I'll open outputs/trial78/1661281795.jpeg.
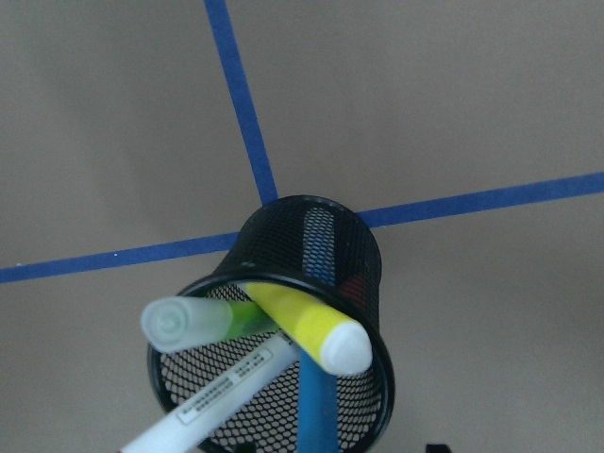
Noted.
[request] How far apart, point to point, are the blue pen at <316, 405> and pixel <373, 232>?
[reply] 4.1 in.
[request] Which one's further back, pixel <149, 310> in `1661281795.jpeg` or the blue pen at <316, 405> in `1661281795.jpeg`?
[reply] The blue pen at <316, 405> in `1661281795.jpeg`.
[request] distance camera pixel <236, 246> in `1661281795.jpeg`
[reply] 7.5 in.
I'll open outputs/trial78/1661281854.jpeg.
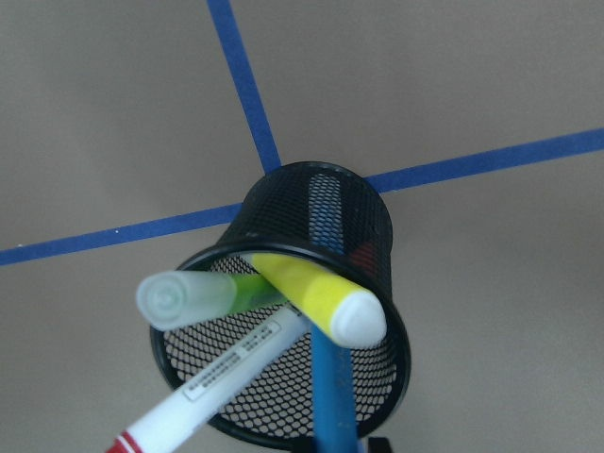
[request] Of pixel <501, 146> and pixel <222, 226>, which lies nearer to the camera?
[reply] Pixel <501, 146>.
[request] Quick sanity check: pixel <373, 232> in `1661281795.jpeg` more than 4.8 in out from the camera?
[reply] Yes.
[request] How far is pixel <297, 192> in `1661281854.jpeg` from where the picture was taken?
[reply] 7.4 in.
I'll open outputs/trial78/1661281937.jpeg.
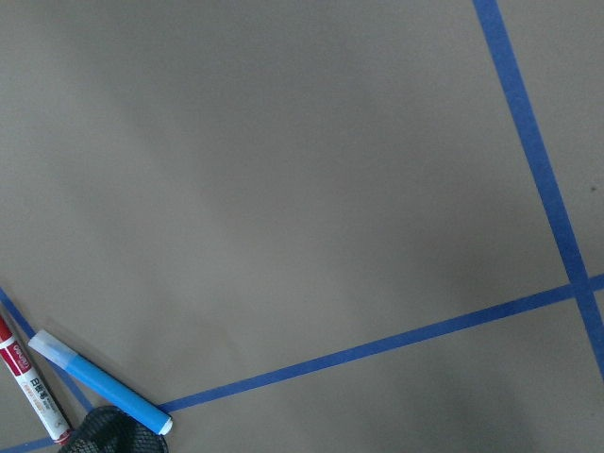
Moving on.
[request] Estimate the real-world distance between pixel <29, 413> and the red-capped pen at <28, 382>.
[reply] 2.1 in.
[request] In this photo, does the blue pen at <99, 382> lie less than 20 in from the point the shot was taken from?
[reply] Yes.
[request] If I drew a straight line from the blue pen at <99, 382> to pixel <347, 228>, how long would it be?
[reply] 9.6 in.
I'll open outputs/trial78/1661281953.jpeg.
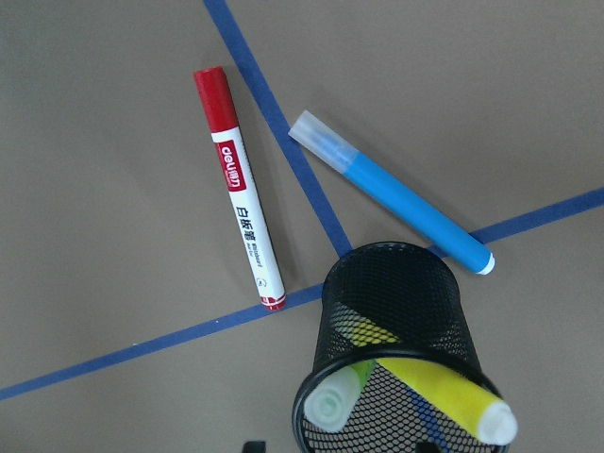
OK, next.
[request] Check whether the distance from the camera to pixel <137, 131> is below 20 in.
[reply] Yes.
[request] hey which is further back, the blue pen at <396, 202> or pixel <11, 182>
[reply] Pixel <11, 182>.
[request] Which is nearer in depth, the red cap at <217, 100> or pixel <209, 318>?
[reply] The red cap at <217, 100>.
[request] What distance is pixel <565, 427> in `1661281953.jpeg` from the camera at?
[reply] 11.4 in.
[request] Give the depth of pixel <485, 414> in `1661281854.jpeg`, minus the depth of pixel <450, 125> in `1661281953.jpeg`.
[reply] 1.8 in.
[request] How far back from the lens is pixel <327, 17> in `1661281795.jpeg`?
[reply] 7.8 in.
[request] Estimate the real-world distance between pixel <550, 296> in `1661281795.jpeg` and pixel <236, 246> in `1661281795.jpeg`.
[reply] 6.5 in.
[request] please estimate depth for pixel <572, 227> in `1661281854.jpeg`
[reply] 8.2 in.
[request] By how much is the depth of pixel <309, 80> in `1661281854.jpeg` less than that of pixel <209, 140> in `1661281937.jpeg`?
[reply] 2.8 in.
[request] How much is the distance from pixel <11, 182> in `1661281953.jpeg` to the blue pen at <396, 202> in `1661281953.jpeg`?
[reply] 9.3 in.
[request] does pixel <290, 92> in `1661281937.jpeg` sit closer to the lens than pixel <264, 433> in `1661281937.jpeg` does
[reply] Yes.
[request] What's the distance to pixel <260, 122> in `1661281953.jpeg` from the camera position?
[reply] 9.2 in.
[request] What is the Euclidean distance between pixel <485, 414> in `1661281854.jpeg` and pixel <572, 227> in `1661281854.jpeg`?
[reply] 5.0 in.
